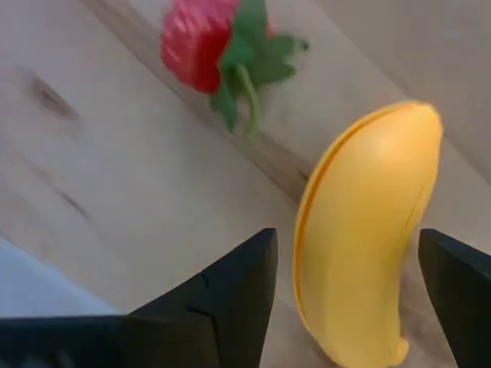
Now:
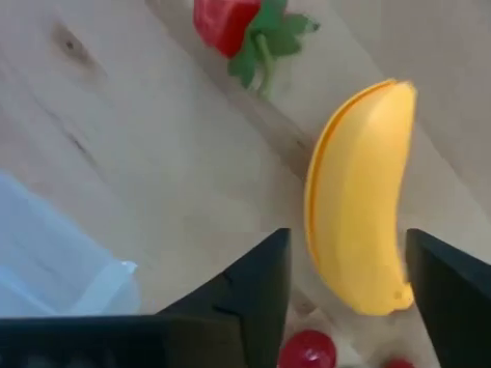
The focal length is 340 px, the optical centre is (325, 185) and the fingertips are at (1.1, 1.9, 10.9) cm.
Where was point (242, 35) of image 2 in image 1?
[216, 69]
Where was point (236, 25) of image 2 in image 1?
[206, 59]
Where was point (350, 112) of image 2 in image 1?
[353, 139]
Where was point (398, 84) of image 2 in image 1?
[420, 106]
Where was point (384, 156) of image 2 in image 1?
[397, 181]
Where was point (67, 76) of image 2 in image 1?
[50, 129]
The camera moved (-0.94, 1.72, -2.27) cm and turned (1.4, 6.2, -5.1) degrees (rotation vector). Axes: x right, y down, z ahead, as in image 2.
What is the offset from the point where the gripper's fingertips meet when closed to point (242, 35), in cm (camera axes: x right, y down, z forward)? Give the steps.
In image 1: (216, 69)
Lens distortion: small
Without the rotation = (216, 69) rotated by (-1.4, -6.2, 5.1) degrees = (186, 63)
Disparity in x = 186 - 242 = -56 px
Pixels from centre = 186 - 325 = -139 px
Depth = (focal length * move right - pixels from centre * move ahead) / disparity = (340 * (-0.94) - (-139) * (-2.27)) / (-56) = (-319.6 - 315.53) / (-56) = -635.13 / (-56) = 11.3 cm
Right of the camera = (x - centre x) * depth / focal length = (242 - 325) * 11.3 / 340 = -2.8 cm
Down from the camera = (y - centre y) * depth / focal length = (35 - 185) * 11.3 / 340 = -5.0 cm
Offset = (right, down, depth) - fingertips = (-2.8, -5.0, 11.3) - (1.1, 1.9, 10.9) = (-3.9, -6.9, 0.4) cm
Would closing now pinch that exact spot? no
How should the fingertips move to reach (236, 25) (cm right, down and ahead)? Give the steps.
In image 1: (206, 59)
Lens distortion: small
Without the rotation = (206, 59) rotated by (-1.4, -6.2, 5.1) degrees = (176, 51)
Disparity in x = 176 - 236 = -60 px
Pixels from centre = 176 - 325 = -149 px
Depth = (focal length * move right - pixels from centre * move ahead) / disparity = (340 * (-0.94) - (-149) * (-2.27)) / (-60) = (-319.6 - 338.23) / (-60) = -657.83 / (-60) = 11.0 cm
Right of the camera = (x - centre x) * depth / focal length = (236 - 325) * 11.0 / 340 = -2.9 cm
Down from the camera = (y - centre y) * depth / focal length = (25 - 185) * 11.0 / 340 = -5.2 cm
Offset = (right, down, depth) - fingertips = (-2.9, -5.2, 11.0) - (1.1, 1.9, 10.9) = (-4.0, -7.1, 0.1) cm
Would closing now pinch that exact spot? no
